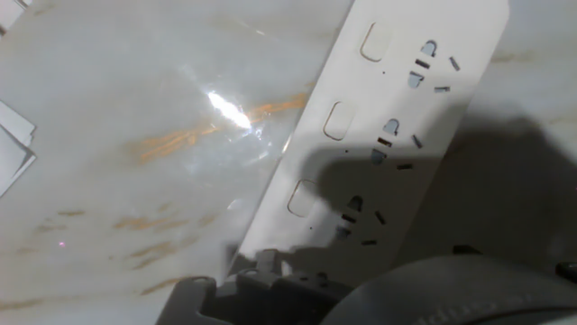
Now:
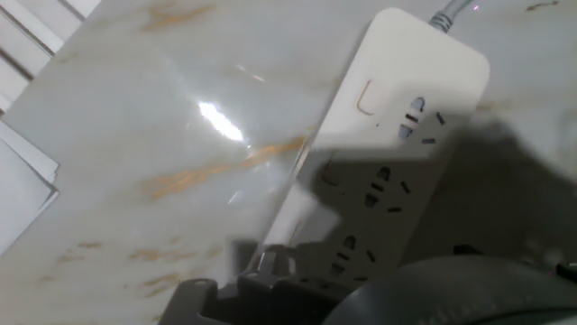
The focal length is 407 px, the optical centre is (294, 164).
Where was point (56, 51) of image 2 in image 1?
[29, 3]
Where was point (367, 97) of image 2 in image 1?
[371, 41]
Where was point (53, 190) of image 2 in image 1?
[29, 153]
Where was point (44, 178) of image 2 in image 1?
[19, 141]
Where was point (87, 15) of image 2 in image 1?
out of view
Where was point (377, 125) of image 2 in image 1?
[383, 72]
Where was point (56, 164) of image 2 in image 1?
[32, 126]
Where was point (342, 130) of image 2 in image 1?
[344, 79]
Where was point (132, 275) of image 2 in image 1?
[118, 247]
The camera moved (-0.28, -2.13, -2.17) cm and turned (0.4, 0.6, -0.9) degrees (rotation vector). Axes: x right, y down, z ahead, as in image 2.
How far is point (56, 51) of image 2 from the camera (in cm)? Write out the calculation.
Match in image 1: (29, 3)
Lens distortion: small
With the camera's turn undone = (29, 3) rotated by (-0.4, -0.6, 0.9) degrees = (26, 1)
Disparity in y = 1 - 51 = -50 px
Pixels from centre = 1 - 164 = -163 px
Depth = (focal length * move down - pixels from centre * move ahead) / disparity = (407 * (-2.13) - (-163) * (-2.17)) / (-50) = (-866.91 - 353.71) / (-50) = -1220.62 / (-50) = 24.4 cm
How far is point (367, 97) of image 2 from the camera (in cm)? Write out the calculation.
Match in image 1: (371, 41)
Lens distortion: small
With the camera's turn undone = (371, 41) rotated by (-0.4, -0.6, 0.9) degrees = (368, 46)
Disparity in y = 46 - 97 = -51 px
Pixels from centre = 46 - 164 = -118 px
Depth = (focal length * move down - pixels from centre * move ahead) / disparity = (407 * (-2.13) - (-118) * (-2.17)) / (-51) = (-866.91 - 256.06) / (-51) = -1122.97 / (-51) = 22.0 cm
